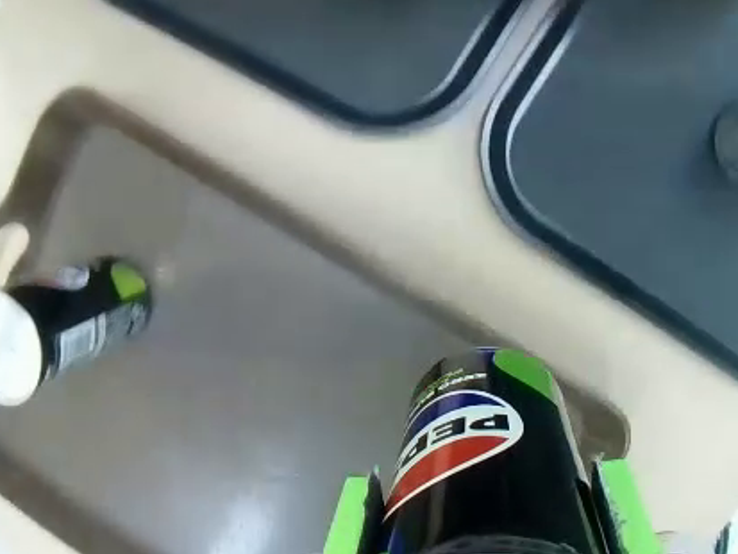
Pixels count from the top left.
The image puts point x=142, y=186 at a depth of 362 millimetres.
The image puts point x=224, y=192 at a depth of 356 millimetres.
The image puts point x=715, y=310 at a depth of 336 millimetres.
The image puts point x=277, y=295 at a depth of 364 millimetres.
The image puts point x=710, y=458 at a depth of 357 millimetres.
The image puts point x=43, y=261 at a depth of 378 millimetres.
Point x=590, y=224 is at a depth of 337 millimetres.
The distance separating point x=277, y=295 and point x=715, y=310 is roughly 254 millimetres.
